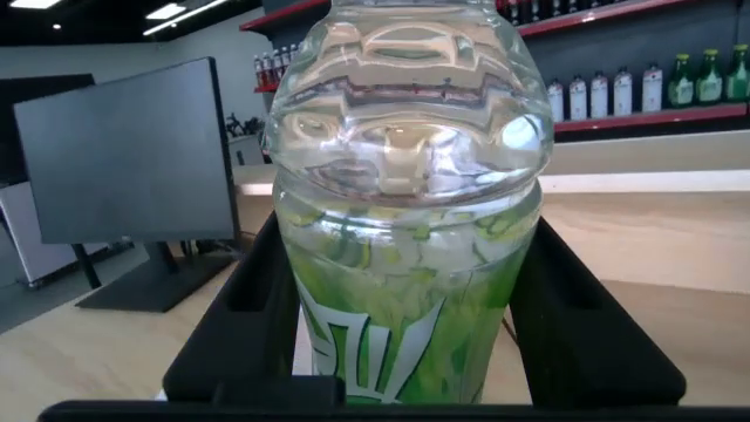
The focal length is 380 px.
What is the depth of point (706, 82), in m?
1.46
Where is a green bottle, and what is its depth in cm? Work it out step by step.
Pixel: (681, 89)
Edges: (680, 54), (680, 107)
Span in pixels = 107 - 54 = 53 px
Real span ≈ 20.5 cm
Distance = focal length × real span / span in pixels = 380 × 20.5 / 53 = 147.0 cm
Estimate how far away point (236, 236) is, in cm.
61.8
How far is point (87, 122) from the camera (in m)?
0.70
